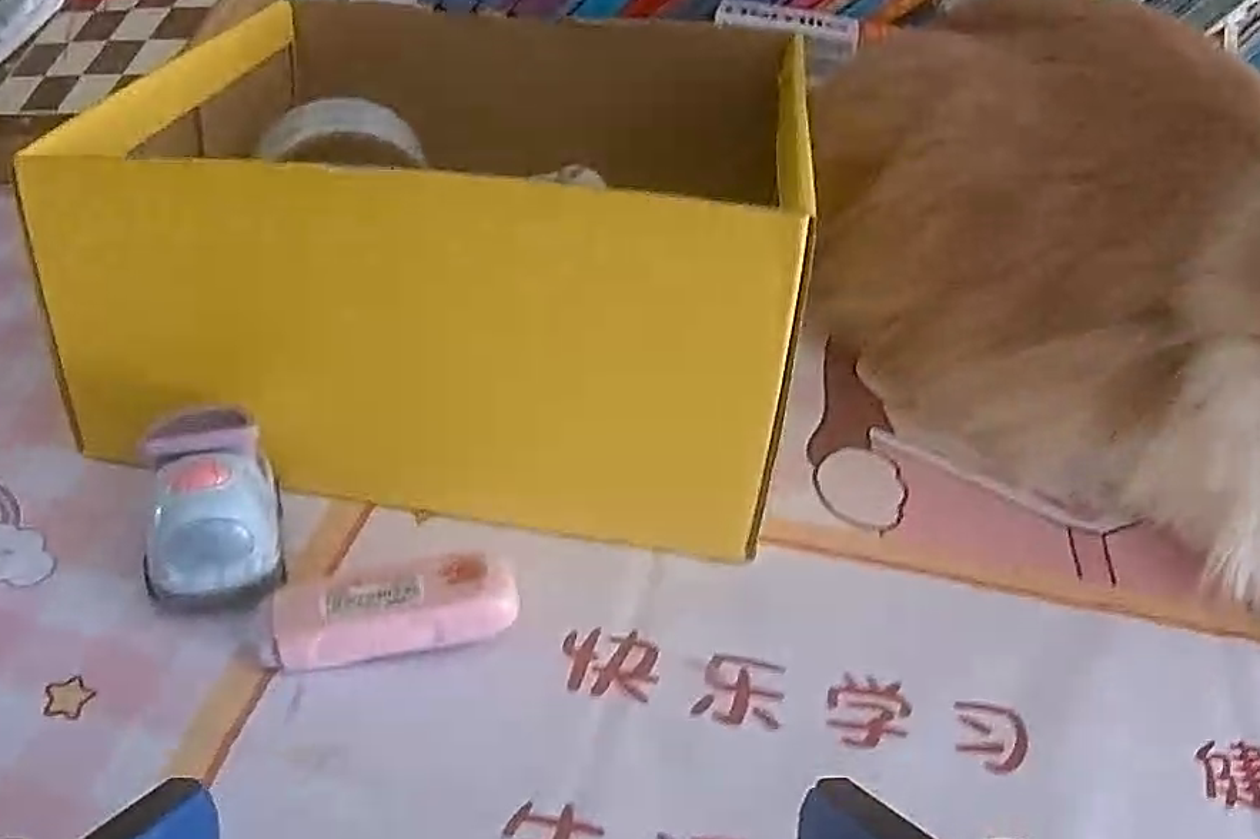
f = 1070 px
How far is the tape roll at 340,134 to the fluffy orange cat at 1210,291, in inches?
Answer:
13.0
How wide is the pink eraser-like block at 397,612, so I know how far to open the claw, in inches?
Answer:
1.0
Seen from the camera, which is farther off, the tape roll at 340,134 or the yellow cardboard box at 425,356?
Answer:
tape roll
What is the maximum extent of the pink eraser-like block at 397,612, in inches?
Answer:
2.7
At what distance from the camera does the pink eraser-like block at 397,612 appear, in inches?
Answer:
11.3
